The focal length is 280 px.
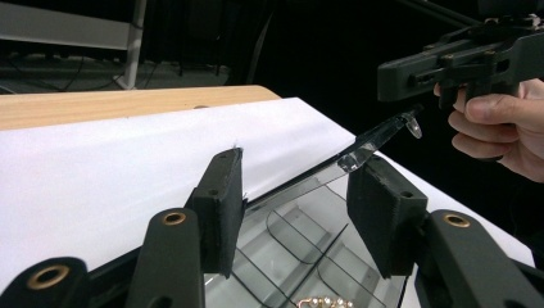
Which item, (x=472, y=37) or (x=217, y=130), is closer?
(x=472, y=37)

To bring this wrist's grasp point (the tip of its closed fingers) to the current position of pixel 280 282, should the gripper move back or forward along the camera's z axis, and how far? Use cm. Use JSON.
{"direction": "forward", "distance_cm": 10.9}

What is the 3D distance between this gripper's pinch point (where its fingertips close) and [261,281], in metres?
0.14

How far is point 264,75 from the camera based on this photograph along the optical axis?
4.833ft

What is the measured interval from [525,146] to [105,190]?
13.78 inches

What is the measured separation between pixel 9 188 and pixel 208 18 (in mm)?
2268

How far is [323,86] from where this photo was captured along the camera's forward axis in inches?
50.36

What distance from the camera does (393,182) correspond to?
7.0 centimetres

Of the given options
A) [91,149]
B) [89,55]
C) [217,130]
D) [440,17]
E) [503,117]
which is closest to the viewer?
[503,117]

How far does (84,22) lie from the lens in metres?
1.38

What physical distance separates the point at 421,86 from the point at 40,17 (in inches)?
66.45

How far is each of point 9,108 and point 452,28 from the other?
3.912 feet

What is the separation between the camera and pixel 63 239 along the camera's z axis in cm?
18.6

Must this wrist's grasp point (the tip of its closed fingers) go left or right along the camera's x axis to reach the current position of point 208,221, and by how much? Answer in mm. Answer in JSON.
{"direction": "left", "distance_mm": 25}

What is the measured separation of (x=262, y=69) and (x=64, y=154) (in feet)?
4.32

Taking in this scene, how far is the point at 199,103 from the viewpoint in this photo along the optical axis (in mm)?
475

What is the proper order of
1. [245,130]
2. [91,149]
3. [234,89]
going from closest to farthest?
[91,149] < [245,130] < [234,89]

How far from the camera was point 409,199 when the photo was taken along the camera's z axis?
0.06 meters

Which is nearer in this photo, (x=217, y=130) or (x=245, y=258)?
(x=245, y=258)

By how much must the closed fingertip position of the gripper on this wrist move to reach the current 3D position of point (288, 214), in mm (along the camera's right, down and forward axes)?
(7, 56, 179)

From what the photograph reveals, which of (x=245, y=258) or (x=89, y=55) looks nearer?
(x=245, y=258)

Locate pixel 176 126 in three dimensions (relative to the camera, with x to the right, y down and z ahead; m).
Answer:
(-0.120, -0.035, 0.350)

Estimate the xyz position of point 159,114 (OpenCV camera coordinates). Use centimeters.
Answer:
(-14.4, -5.0, 35.7)

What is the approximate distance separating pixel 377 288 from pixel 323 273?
0.191 ft

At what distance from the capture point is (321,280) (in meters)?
0.24

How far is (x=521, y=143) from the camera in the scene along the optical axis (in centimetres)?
22.9

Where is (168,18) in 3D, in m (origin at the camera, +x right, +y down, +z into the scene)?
(-0.738, -0.968, 1.978)
